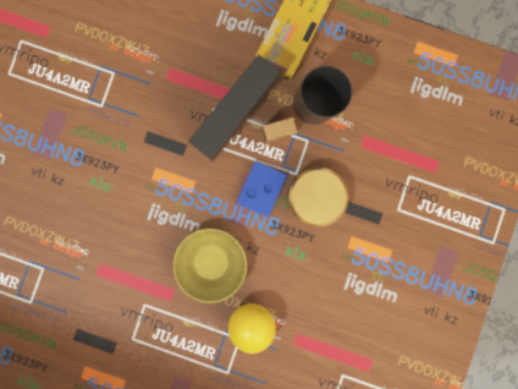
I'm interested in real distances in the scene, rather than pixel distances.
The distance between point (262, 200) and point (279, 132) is 112 millimetres.
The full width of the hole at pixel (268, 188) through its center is 13 millimetres.
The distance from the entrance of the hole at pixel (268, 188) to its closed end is 5 millimetres.
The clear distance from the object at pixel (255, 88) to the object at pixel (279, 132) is 26 millimetres.
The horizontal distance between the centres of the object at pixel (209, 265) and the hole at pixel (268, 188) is 137 millimetres.
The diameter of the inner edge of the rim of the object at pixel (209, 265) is 100 millimetres.
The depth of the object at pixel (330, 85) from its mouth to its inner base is 116 millimetres.
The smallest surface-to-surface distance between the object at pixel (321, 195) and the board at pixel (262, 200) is 10 millimetres.
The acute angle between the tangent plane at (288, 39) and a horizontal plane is 0 degrees.
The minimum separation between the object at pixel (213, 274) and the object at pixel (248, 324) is 20 millimetres.
